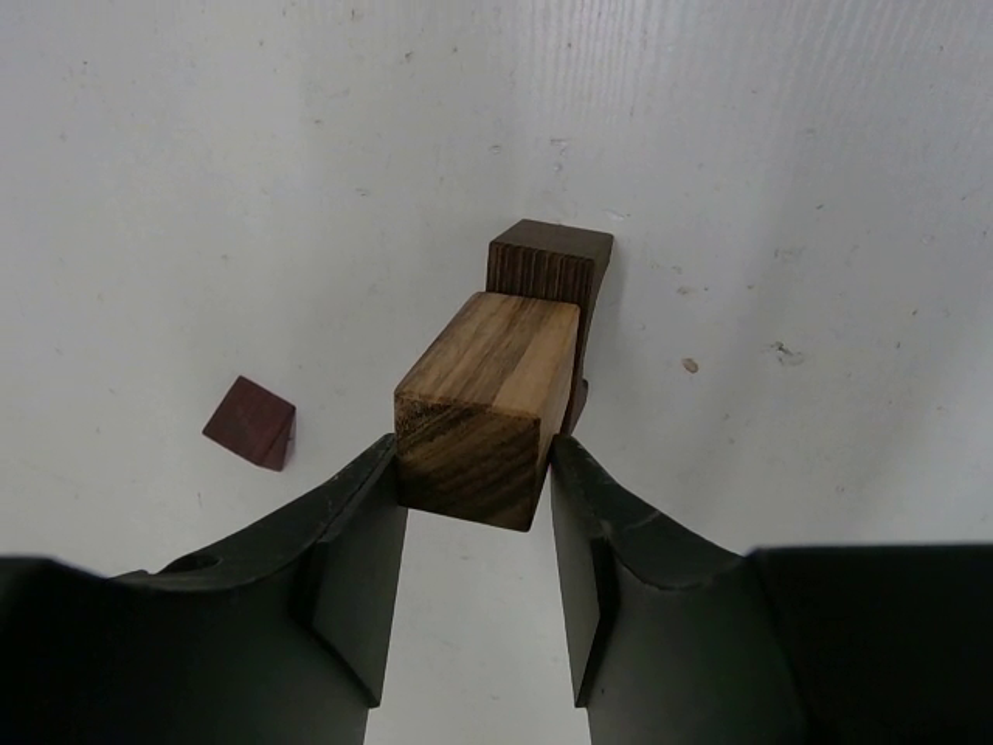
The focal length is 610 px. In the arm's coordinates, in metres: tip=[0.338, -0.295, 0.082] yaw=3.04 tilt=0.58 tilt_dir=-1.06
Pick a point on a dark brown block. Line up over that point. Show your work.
Dark brown block: pixel (253, 419)
Going straight down, the gripper lands at: (477, 447)
Gap right in the image ≈ -0.127 m
Gap up in the image ≈ -0.043 m, after correcting for the viewing angle (in raw pixels, the point is above the landing spot)
Image right, in the arm's axes = (cos(yaw), sin(yaw)) = (cos(3.04), sin(3.04)) = (-0.995, 0.101)
Image up, in the arm's axes = (-sin(yaw), cos(yaw)) = (-0.101, -0.995)
Move = gap right * image right + gap up * image up = -0.127 * (-0.995, 0.101) + (-0.043) * (-0.101, -0.995) = (0.131, 0.030) m
New position = tip + move = (0.338, -0.295) + (0.131, 0.030) = (0.469, -0.265) m
Distance to move = sqrt(0.131^2 + 0.030^2) = 0.134 m
Lined up to begin with (within 0.02 m)? 0.134 >= 0.02, so no
